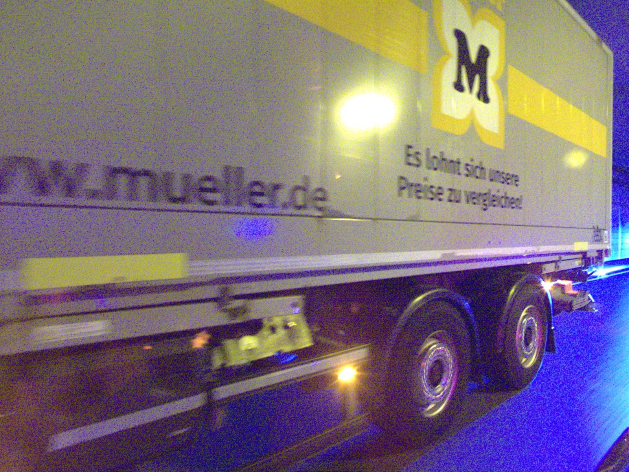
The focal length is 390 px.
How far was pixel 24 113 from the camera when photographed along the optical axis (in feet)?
3.92

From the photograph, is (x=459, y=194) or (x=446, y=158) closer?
(x=446, y=158)

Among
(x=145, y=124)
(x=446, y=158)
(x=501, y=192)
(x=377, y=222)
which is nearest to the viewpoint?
(x=145, y=124)

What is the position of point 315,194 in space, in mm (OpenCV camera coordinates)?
(4, -212, 2063)

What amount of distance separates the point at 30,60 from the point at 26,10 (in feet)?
0.43

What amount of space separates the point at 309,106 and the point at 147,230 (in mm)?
881

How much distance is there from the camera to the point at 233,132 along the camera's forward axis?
1570 millimetres

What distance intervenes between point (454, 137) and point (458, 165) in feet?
0.62

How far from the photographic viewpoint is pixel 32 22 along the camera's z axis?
1163 mm

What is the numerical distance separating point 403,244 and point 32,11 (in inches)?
69.9

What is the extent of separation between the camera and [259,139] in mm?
1605

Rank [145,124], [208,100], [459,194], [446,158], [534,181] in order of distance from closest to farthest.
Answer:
[145,124] < [208,100] < [446,158] < [459,194] < [534,181]

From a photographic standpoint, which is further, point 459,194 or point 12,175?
point 459,194

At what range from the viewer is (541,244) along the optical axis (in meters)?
3.64

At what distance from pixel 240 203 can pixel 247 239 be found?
0.16m

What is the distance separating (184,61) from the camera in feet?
4.60

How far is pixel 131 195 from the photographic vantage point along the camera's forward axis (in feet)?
4.94

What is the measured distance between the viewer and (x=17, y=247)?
1.20 metres

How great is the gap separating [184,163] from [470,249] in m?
2.11

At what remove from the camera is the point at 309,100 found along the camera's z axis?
1.77m

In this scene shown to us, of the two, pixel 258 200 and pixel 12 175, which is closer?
pixel 12 175

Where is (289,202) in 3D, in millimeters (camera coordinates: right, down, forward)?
(-110, -145, 1729)

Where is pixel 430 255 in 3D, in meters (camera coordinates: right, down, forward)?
(0.75, 0.12, 2.50)
